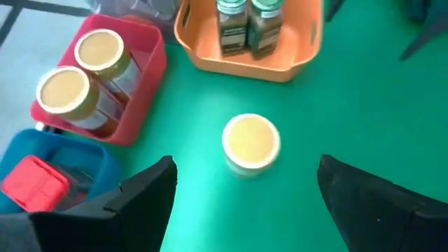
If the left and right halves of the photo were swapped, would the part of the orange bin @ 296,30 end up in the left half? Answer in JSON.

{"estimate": "yes"}

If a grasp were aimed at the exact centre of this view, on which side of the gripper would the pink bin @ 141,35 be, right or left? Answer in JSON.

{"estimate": "left"}

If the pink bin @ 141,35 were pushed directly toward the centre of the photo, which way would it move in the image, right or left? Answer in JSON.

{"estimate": "right"}

